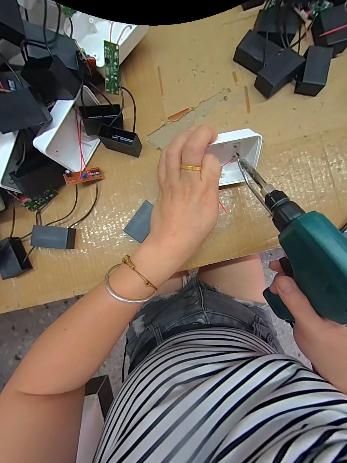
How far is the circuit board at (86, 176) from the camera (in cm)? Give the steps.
Endpoints: (64, 179), (102, 173)
Real span ≈ 5.0 cm
Span in the image = sqrt((102 - 64)^2 + (179 - 173)^2) = 38 px
Focal length ≈ 170 px
Depth = focal length * real span / span in the image = 170 * 5.0 / 38 = 22.4 cm
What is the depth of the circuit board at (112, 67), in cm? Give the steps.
Endpoints: (111, 42), (112, 94)
Real span ≈ 6.1 cm
Span in the image = sqrt((112 - 111)^2 + (94 - 42)^2) = 52 px
Depth = focal length * real span / span in the image = 170 * 6.1 / 52 = 19.9 cm
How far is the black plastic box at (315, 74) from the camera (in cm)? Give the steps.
Endpoints: (319, 46), (308, 96)
Real span ≈ 6.5 cm
Span in the image = sqrt((319 - 308)^2 + (96 - 46)^2) = 51 px
Depth = focal length * real span / span in the image = 170 * 6.5 / 51 = 21.7 cm
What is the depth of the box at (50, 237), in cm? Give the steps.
Endpoints: (31, 235), (75, 239)
Real span ≈ 5.9 cm
Span in the image = sqrt((75 - 31)^2 + (239 - 235)^2) = 44 px
Depth = focal length * real span / span in the image = 170 * 5.9 / 44 = 22.8 cm
